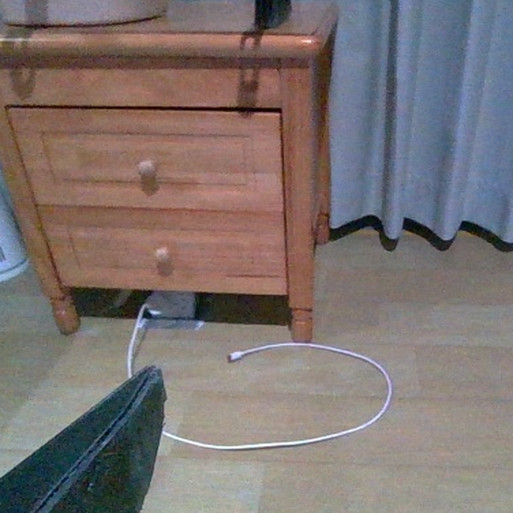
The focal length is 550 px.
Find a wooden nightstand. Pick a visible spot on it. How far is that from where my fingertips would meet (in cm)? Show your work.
Where the fingertips would meet: at (379, 388), depth ≈ 10.0 cm
Wooden nightstand: at (163, 142), depth ≈ 75.6 cm
Ahead = object depth - fingertip depth = 75.6 - 10.0 = 65.6 cm
Right of the fingertips ≈ -25.1 cm
Down from the fingertips ≈ -19.5 cm
Total distance = √(ahead² + right² + down²) = √(65.6² + (-25.1)² + (-19.5)²) = 72.9 cm
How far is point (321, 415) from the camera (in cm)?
81.3
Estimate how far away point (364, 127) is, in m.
1.03
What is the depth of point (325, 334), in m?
0.98
